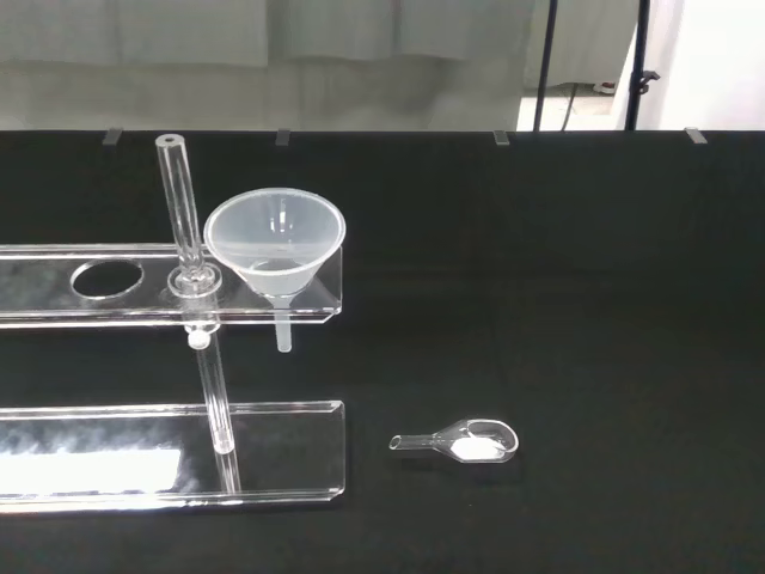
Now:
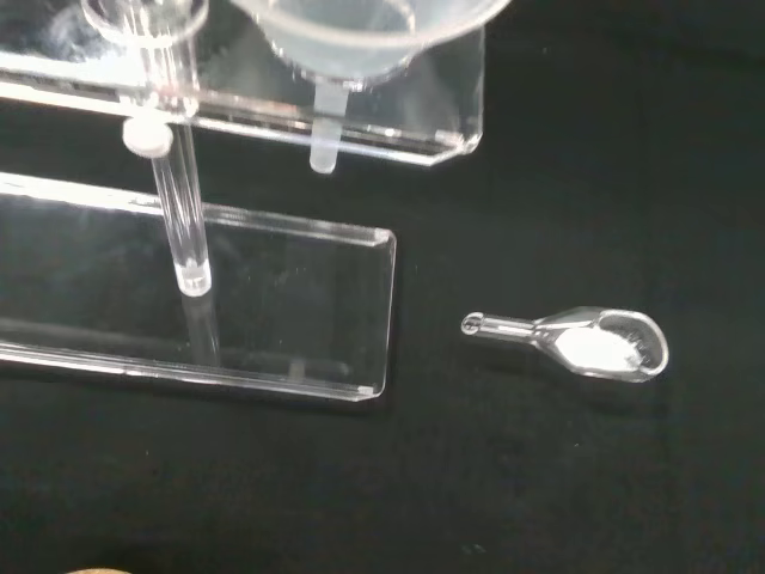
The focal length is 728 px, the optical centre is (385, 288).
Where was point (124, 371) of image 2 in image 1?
[186, 503]
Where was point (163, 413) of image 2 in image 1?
[211, 522]
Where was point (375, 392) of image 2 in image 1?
[339, 490]
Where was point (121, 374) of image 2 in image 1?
[184, 506]
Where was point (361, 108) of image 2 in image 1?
[289, 304]
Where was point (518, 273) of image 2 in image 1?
[424, 414]
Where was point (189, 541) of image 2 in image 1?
out of view
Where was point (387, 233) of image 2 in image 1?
[339, 402]
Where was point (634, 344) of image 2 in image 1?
[499, 441]
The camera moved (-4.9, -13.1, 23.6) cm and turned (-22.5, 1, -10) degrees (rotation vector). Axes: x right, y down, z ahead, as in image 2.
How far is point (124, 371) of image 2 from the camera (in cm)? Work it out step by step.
Same point in image 1: (186, 503)
Lens distortion: small
With the camera's turn undone = (186, 503) rotated by (22.5, -1, 10) degrees = (169, 175)
Parallax in y = 175 − 371 = -196 px
Pixels from centre = 175 − 288 = -113 px
Depth = (focal length × move down − pixels from centre × move ahead) ÷ parallax = (728 × (-13.1) − (-113) × 23.6) ÷ (-196) = (-9536.8 − (-2666.8)) ÷ (-196) = -6870 ÷ (-196) = 35.1 cm
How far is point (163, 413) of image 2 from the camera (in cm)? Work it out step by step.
Same point in image 1: (211, 522)
Lens distortion: small
With the camera's turn undone = (211, 522) rotated by (22.5, -1, 10) degrees = (192, 197)
Parallax in y = 197 − 413 = -216 px
Pixels from centre = 197 − 288 = -91 px
Depth = (focal length × move down − pixels from centre × move ahead) ÷ parallax = (728 × (-13.1) − (-91) × 23.6) ÷ (-216) = (-9536.8 − (-2147.6)) ÷ (-216) = -7389.2 ÷ (-216) = 34.2 cm
